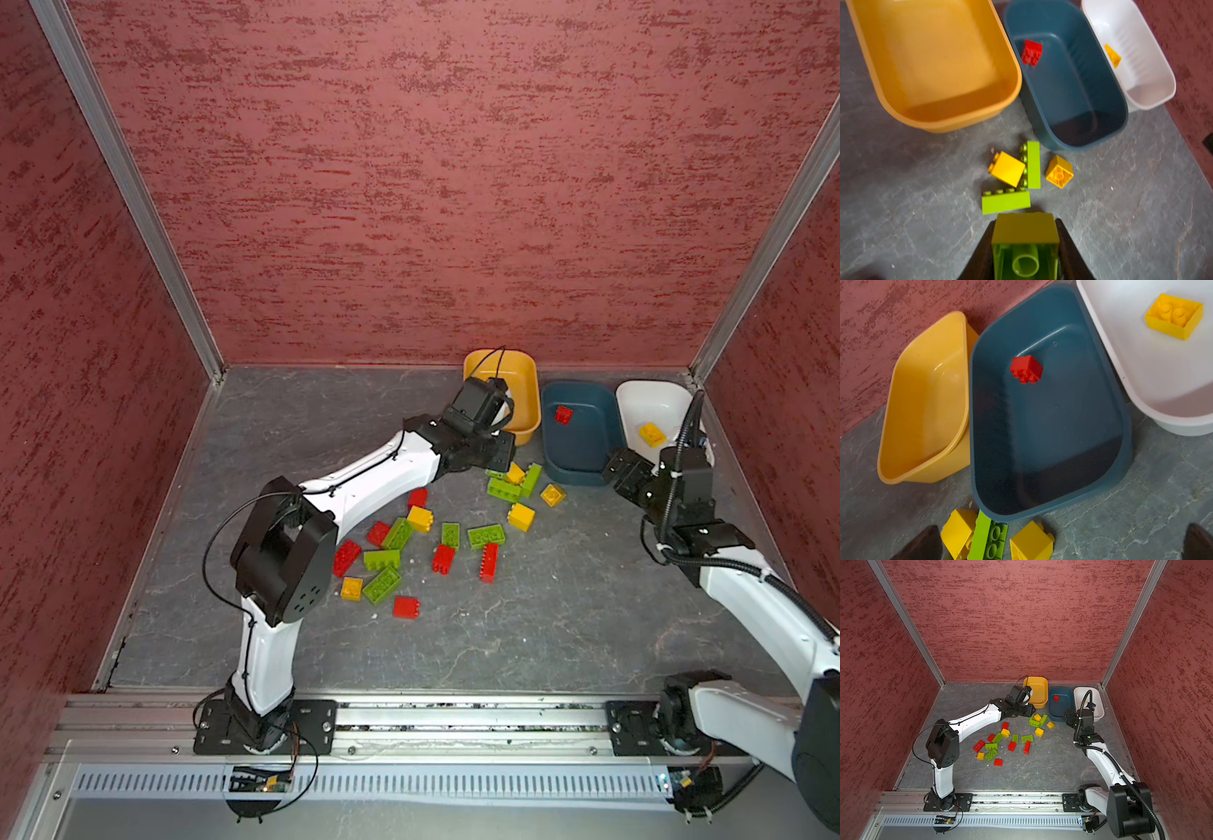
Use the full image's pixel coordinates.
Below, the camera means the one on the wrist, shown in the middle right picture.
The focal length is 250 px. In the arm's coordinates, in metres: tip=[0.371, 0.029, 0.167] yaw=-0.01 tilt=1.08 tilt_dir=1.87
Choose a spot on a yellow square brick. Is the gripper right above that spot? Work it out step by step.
Yellow square brick: pixel (1175, 316)
Spot straight below the gripper: (1145, 547)
Offset right in the image ≈ 0.074 m
Offset up in the image ≈ 0.200 m
Image right, in the arm's axes = (cos(yaw), sin(yaw)) = (cos(-0.01), sin(-0.01)) = (1.000, -0.010)
Image up, in the arm's axes = (-sin(yaw), cos(yaw)) = (0.010, 1.000)
Move = offset right × image right + offset up × image up = 0.074 × (1.000, -0.010) + 0.200 × (0.010, 1.000) = (0.076, 0.199) m
Goal = tip + move = (0.371, 0.029) + (0.076, 0.199) = (0.447, 0.228) m
Distance to move = √(0.076² + 0.199²) = 0.213 m
Lined up (within 0.02 m)? 0.213 ≥ 0.02, so no
